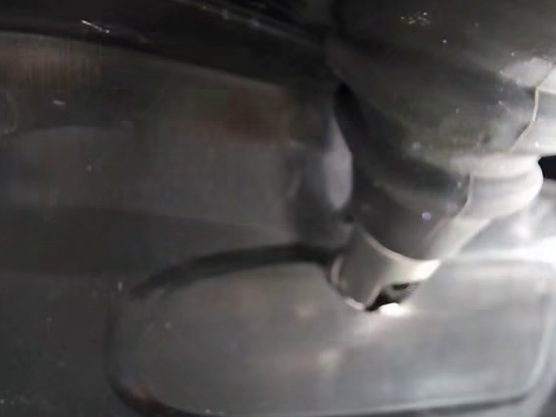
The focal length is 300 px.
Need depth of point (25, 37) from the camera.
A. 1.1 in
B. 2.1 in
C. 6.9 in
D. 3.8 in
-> D
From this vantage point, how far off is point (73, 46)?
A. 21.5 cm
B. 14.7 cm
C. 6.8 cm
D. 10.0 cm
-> D
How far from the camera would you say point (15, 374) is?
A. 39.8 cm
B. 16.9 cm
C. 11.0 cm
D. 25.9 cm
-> C
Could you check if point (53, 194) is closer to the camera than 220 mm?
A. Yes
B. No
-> A
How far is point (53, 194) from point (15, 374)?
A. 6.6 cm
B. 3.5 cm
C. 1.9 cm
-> A
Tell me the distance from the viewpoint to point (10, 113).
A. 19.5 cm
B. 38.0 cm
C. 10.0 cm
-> C
